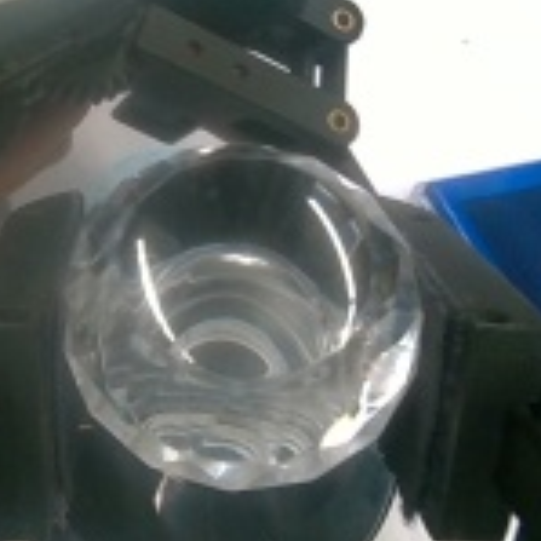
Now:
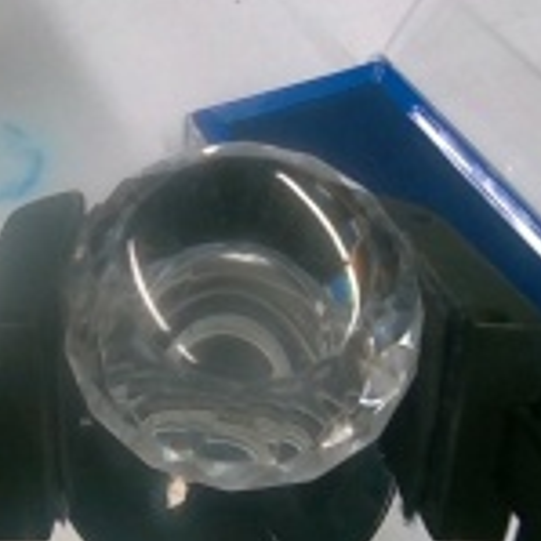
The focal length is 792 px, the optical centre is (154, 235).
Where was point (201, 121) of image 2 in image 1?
[435, 192]
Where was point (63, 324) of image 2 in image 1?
on the gripper
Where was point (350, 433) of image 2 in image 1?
moved
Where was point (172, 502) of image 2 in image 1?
moved
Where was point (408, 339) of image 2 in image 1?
moved
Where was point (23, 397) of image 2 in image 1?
on the gripper
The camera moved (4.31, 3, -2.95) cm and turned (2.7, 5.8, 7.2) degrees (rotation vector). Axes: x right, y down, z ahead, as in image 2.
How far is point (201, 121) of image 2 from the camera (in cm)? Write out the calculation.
Same point in image 1: (435, 192)
Lens distortion: small
Without the rotation = (435, 192) rotated by (-2.7, -5.8, -7.2) degrees = (342, 201)
Shift in x = 342 - 201 = 141 px
Pixels from centre = 342 - 154 = 188 px
Depth = (focal length * move right - pixels from centre * move ahead) / shift = (792 * 4.31 - 188 * (-2.95)) / 141 = (3413.52 - (-554.6)) / 141 = 3968.12 / 141 = 28.1 cm
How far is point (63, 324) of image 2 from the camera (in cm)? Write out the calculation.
Same point in image 1: it moves with the camera, so can't triangulate
Depth by eye: about 8.2 cm
